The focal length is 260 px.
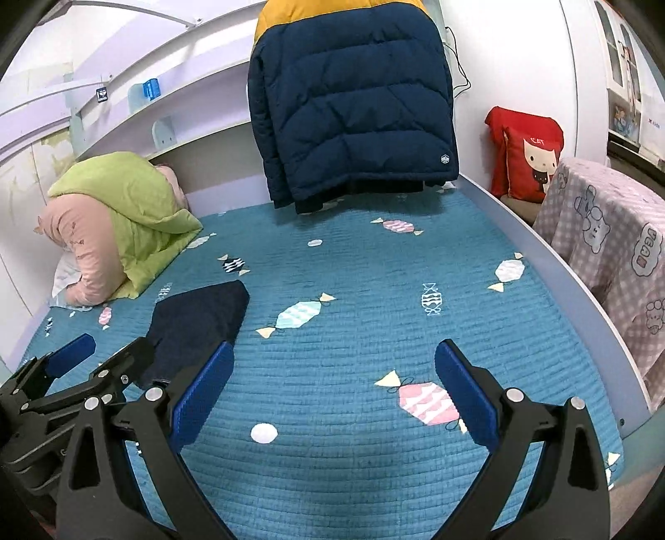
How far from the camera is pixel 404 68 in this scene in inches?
19.25

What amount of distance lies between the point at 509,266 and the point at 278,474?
0.641 meters

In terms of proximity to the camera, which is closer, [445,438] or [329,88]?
[445,438]

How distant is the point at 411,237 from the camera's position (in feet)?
2.294

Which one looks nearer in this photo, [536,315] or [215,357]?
[215,357]

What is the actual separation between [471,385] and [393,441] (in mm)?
295

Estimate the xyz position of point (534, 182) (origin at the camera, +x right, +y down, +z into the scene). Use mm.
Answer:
(834, -363, 766)

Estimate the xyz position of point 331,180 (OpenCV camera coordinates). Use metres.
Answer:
(-0.003, -0.269, 0.729)

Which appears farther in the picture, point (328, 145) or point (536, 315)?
point (328, 145)

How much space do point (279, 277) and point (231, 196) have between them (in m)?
0.661

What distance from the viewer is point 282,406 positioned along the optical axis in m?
0.368

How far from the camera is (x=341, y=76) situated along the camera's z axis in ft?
1.781

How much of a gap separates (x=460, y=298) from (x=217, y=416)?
520mm

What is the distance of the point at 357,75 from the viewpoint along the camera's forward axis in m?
0.537

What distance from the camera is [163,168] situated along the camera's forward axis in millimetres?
861

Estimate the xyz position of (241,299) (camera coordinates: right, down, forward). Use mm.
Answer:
(-208, 66, 558)

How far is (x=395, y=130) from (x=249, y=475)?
816mm

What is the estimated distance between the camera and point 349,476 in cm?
26.2

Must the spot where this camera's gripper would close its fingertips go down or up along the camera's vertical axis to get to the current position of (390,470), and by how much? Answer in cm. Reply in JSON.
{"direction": "down", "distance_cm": 23.0}

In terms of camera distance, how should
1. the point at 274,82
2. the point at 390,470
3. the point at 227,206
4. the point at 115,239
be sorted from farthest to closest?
the point at 227,206
the point at 115,239
the point at 274,82
the point at 390,470

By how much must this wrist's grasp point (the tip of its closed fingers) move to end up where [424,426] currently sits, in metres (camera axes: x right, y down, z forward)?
(0.130, 0.188, 0.172)

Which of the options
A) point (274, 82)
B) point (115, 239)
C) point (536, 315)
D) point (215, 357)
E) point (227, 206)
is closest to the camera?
point (215, 357)

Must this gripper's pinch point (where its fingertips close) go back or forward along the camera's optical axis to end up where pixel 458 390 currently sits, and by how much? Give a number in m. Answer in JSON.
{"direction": "back", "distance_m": 0.042}

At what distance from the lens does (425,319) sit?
46.4 cm

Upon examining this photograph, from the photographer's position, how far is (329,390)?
15.11 inches

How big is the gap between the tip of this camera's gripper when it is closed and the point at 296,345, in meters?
0.364

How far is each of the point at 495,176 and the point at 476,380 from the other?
3.908 ft
